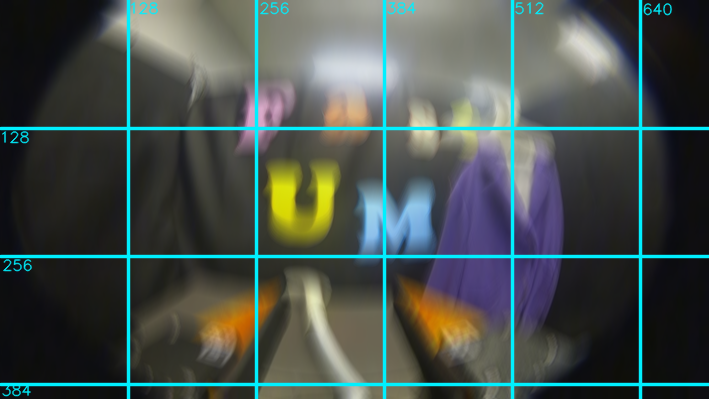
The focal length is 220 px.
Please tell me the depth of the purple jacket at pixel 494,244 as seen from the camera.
About 39.0cm.
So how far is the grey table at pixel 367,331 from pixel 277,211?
About 68.1cm, straight-line.
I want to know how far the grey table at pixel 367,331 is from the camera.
34.3cm.
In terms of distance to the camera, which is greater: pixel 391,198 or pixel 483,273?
That's pixel 391,198.
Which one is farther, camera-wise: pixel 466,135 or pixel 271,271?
Pixel 271,271, by depth.
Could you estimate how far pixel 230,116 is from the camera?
I'd say 84.8cm.
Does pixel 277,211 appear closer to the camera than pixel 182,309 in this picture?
No
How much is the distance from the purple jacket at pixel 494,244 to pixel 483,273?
They're about 7.4cm apart.
